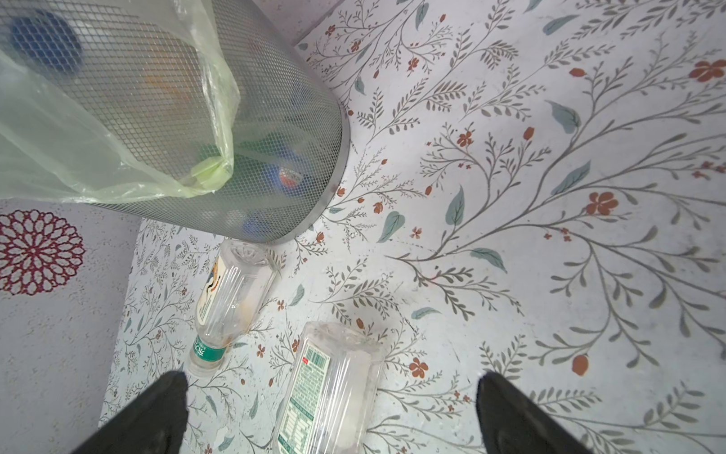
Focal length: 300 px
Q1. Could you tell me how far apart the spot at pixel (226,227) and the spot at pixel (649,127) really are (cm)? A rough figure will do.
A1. Roughly 34 cm.

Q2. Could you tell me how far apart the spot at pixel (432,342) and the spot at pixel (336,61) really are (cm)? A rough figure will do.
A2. Roughly 35 cm.

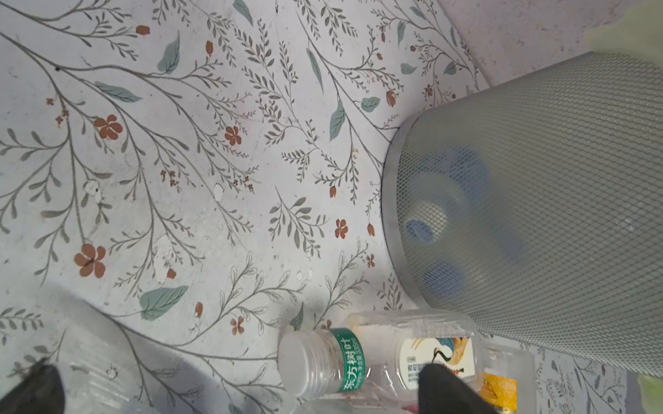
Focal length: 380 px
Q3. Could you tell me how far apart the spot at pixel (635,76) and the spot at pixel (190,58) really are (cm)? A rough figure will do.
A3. Roughly 28 cm.

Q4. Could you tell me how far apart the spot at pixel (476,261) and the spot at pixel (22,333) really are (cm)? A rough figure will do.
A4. Roughly 32 cm.

